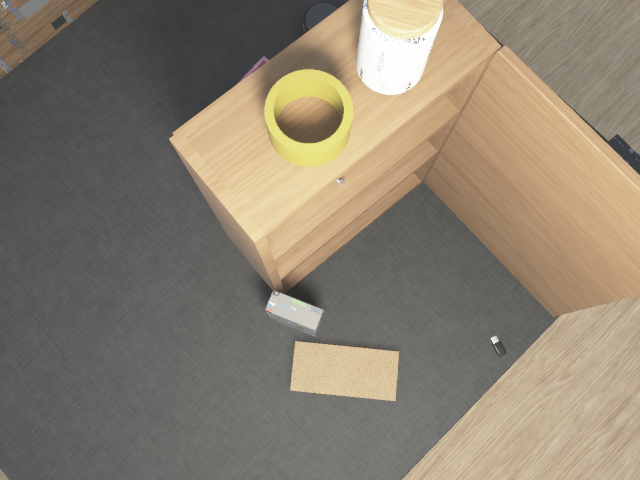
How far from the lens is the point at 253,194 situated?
726 millimetres

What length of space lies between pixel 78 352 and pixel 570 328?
134.0 centimetres

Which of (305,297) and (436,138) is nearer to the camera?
(436,138)

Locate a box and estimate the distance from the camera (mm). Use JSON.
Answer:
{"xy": [344, 371], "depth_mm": 1181}

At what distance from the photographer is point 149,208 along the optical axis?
1264 mm

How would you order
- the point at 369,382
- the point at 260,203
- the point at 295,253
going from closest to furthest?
the point at 260,203 < the point at 295,253 < the point at 369,382

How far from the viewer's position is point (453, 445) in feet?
5.861

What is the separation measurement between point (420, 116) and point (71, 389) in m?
0.798

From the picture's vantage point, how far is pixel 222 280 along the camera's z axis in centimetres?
123.6

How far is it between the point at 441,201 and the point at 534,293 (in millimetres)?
248

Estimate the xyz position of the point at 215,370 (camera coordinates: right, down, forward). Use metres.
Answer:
(-0.194, 0.242, 1.201)

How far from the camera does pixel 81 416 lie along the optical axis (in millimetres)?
1181

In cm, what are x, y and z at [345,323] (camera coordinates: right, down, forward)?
(4.8, 15.8, 122.1)

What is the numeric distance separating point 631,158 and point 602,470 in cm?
97.7

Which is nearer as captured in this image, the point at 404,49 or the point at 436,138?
the point at 404,49

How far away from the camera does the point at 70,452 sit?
1.168m

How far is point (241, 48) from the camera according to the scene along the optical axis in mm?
1336

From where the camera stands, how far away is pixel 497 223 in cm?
112.7
